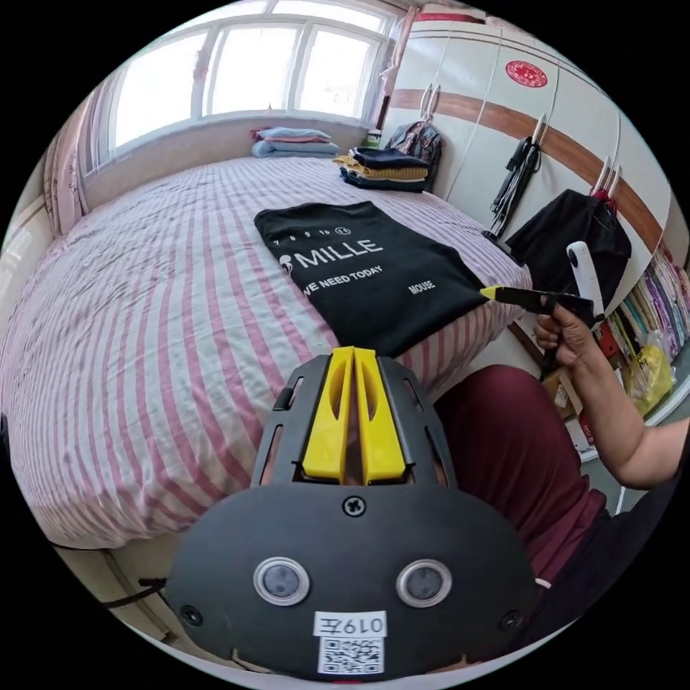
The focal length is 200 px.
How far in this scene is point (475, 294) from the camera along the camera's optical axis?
29.2cm

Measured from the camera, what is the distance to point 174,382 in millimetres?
160

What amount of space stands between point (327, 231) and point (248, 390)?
12.55 inches

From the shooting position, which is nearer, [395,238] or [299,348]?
[299,348]

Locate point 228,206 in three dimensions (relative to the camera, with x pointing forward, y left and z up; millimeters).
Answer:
(422, 334, 396)

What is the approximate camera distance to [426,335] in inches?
9.59

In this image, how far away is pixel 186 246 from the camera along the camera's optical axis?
0.976 feet

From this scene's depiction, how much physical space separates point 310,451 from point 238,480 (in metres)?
0.165

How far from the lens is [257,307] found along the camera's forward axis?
0.756 ft

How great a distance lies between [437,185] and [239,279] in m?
1.857

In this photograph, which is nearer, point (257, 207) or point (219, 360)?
point (219, 360)

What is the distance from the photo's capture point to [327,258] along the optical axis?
0.956 feet

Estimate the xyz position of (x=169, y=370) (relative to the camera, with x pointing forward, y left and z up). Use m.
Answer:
(0.166, 0.191, -0.023)

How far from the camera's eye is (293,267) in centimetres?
26.7

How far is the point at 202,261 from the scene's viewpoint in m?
0.276

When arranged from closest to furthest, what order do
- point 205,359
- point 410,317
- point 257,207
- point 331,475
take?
point 331,475, point 205,359, point 410,317, point 257,207

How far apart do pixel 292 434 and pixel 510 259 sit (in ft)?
2.756

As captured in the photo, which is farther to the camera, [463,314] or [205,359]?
[463,314]

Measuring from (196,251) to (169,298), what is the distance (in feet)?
0.419

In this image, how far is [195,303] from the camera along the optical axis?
22.1 cm

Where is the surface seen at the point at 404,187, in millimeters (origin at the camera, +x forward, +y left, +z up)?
(713, -251, 719)

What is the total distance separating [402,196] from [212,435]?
927 mm

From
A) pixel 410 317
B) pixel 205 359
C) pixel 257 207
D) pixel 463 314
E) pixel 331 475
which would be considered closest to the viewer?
pixel 331 475
